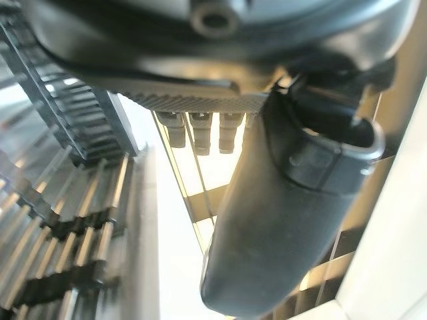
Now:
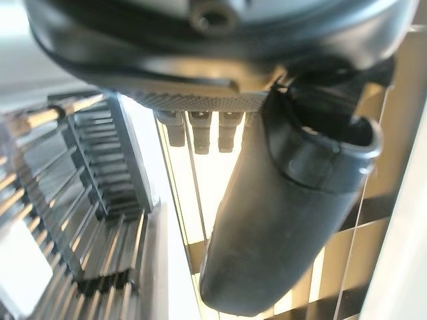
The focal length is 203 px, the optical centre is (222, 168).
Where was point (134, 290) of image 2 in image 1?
[119, 229]
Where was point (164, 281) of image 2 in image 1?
[153, 219]
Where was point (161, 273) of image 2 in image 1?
[149, 212]
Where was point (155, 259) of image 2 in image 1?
[142, 199]
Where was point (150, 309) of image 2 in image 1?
[137, 246]
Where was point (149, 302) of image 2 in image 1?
[136, 240]
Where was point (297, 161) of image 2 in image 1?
on the gripper
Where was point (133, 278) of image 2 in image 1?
[115, 216]
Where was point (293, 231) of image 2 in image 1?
on the gripper
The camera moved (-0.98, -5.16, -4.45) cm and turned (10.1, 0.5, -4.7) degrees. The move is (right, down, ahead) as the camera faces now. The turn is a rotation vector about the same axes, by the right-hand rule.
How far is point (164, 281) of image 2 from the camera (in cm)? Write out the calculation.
Same point in image 1: (153, 219)
Lens distortion: small
With the camera's turn undone = (153, 219) rotated by (-10.1, -0.5, 4.7) degrees = (141, 253)
Shift in y = 253 - 281 = -28 px
Pixels from centre = 253 - 168 = 85 px
Depth = (focal length * move down - pixels from centre * move ahead) / shift = (203 * (-5.16) - 85 * (-4.45)) / (-28) = (-1047.48 - (-378.25)) / (-28) = -669.23 / (-28) = 23.9 cm
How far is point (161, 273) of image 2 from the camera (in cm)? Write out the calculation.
Same point in image 1: (149, 212)
Lens distortion: small
With the camera's turn undone = (149, 212) rotated by (-10.1, -0.5, 4.7) degrees = (138, 245)
Shift in y = 245 - 273 = -28 px
Pixels from centre = 245 - 168 = 77 px
Depth = (focal length * move down - pixels from centre * move ahead) / shift = (203 * (-5.16) - 77 * (-4.45)) / (-28) = (-1047.48 - (-342.65)) / (-28) = -704.83 / (-28) = 25.2 cm
